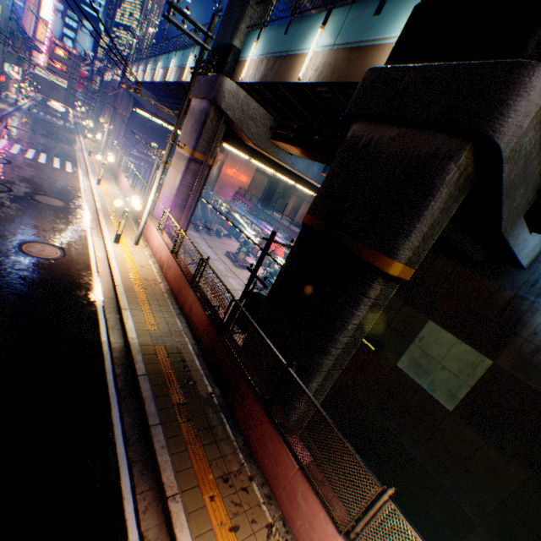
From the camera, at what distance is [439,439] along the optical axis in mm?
12742

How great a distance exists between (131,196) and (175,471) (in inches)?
682

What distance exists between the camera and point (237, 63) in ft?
49.0

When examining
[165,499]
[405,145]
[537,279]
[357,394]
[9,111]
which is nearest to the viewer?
[165,499]

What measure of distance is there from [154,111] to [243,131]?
32068mm

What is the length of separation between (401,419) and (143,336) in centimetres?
1353

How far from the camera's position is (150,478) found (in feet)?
16.2

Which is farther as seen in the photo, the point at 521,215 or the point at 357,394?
the point at 357,394

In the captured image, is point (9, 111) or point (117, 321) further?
point (9, 111)

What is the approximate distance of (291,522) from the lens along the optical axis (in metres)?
5.02

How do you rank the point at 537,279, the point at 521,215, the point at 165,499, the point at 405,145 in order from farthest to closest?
the point at 537,279 → the point at 521,215 → the point at 405,145 → the point at 165,499

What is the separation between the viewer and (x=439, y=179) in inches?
225

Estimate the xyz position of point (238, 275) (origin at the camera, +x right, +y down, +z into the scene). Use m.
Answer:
(-3.96, 0.58, 33.75)

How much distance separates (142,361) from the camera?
6.98m

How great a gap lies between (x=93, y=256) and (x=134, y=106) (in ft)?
129

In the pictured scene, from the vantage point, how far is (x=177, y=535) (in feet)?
13.9

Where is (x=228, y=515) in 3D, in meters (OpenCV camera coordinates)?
(-0.74, 4.34, 4.80)

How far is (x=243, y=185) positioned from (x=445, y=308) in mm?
45926

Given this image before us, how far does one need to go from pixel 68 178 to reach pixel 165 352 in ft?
56.4

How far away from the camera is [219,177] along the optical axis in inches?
1955

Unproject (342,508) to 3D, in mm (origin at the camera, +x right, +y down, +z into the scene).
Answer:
(1157, 3811, 4332)

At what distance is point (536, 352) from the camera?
35.7 feet

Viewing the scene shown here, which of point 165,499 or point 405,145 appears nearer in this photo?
point 165,499
